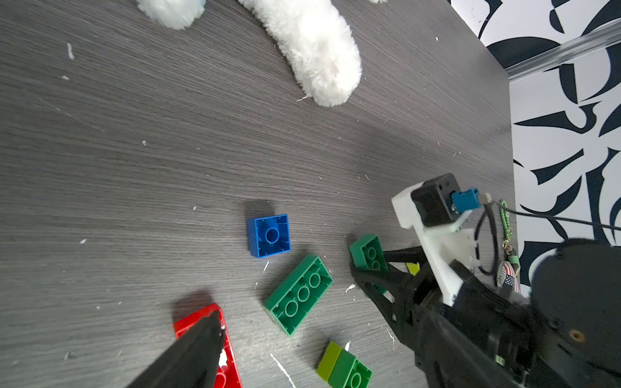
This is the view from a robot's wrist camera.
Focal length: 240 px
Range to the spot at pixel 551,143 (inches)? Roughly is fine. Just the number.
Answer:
25
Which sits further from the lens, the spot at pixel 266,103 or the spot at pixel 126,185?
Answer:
spot at pixel 266,103
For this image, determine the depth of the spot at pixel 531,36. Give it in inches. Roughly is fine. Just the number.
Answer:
24
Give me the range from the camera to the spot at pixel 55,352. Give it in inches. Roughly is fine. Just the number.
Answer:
6
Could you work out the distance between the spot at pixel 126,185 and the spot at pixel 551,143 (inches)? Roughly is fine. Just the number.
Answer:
36
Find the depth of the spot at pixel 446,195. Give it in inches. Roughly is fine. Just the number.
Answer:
7
